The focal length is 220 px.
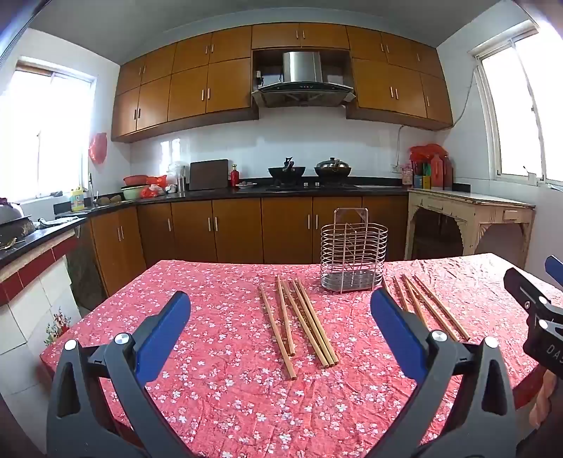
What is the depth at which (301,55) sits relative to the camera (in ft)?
4.929

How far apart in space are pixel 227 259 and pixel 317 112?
162.6 centimetres

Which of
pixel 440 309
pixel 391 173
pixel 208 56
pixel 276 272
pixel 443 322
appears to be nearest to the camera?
pixel 443 322

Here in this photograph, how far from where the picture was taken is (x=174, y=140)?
80.40 inches

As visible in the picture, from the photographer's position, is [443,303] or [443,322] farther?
[443,303]

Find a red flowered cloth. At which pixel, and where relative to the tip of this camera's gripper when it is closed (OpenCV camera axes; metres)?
(218, 388), offset (-0.076, 0.160, 0.075)

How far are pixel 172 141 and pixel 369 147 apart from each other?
6.884 feet

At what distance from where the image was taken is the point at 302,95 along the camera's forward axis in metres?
1.611

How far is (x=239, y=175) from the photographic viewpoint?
2.095 metres

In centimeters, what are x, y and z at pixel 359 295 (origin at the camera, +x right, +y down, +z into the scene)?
(16.5, 13.9, 42.1)

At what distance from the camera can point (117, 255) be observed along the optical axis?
4.427 feet

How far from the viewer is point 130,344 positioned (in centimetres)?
6.0

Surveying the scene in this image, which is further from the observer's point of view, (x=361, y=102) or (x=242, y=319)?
(x=361, y=102)

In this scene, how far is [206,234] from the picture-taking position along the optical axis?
164.7 cm

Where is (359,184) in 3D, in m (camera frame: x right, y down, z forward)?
(0.790, -0.450, 2.056)

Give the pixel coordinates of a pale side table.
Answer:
[472, 211]

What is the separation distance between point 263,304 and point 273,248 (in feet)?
4.085

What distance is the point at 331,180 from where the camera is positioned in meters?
1.760

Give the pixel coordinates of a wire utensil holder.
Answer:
(354, 255)

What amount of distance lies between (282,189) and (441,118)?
1771 millimetres
